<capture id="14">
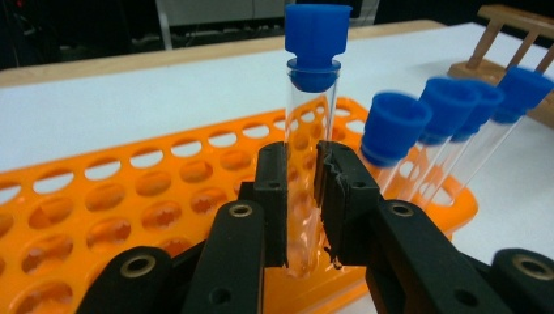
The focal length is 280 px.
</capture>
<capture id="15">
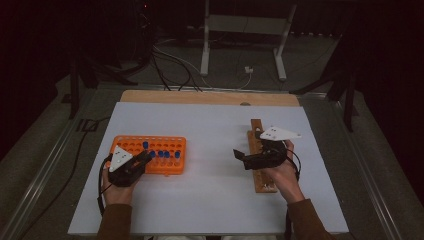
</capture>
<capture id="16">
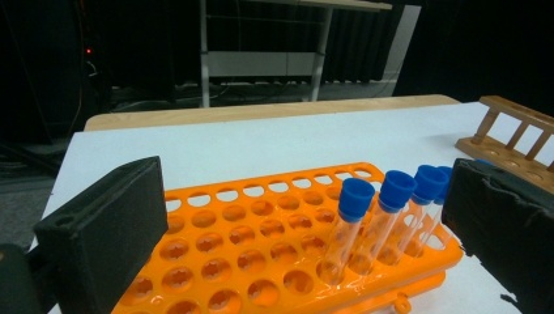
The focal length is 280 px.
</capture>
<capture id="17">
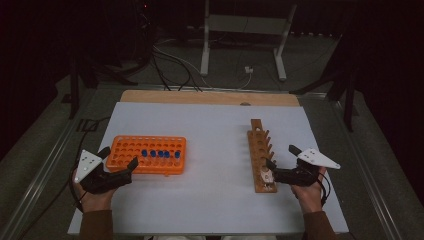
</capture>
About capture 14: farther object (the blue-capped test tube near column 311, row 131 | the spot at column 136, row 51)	the spot at column 136, row 51
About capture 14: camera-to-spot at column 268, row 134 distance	18 cm
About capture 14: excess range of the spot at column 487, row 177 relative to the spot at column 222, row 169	8 cm
